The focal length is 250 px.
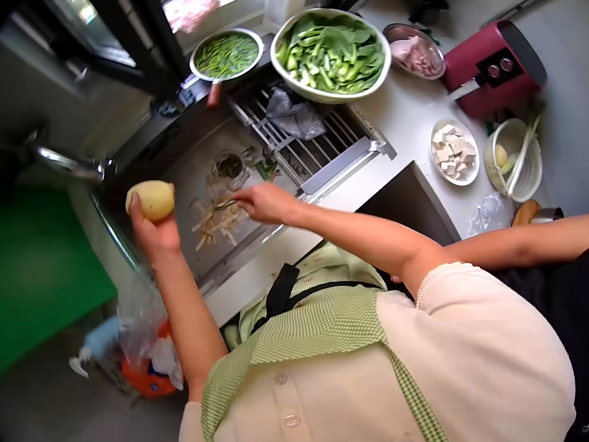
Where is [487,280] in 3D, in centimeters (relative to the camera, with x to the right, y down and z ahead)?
(17.4, 5.2, 16.8)

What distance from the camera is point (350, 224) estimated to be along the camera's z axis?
34.3cm

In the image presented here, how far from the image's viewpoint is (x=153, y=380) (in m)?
0.449

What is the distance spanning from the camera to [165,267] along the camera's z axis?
328mm

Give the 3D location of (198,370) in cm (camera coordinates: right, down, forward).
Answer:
(-14.5, 21.1, 29.1)

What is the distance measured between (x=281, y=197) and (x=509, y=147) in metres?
0.756

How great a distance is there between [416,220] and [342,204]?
43.9 cm

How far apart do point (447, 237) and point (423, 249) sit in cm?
51.4

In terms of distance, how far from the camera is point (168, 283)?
0.322 meters

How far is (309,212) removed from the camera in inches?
14.46

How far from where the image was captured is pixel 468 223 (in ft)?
1.933

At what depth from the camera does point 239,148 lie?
2.399 feet

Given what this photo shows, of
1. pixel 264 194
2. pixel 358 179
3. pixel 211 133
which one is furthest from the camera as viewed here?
pixel 211 133

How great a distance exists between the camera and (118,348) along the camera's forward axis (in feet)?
1.392

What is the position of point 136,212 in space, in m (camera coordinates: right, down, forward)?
(-0.240, -0.017, 0.319)

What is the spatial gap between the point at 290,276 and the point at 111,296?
426 mm

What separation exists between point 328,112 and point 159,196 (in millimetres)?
469

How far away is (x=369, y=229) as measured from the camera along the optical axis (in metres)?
0.331

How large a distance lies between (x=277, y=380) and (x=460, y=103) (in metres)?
0.782

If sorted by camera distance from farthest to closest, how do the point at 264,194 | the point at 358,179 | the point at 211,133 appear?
the point at 211,133
the point at 358,179
the point at 264,194

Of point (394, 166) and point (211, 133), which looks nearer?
point (394, 166)
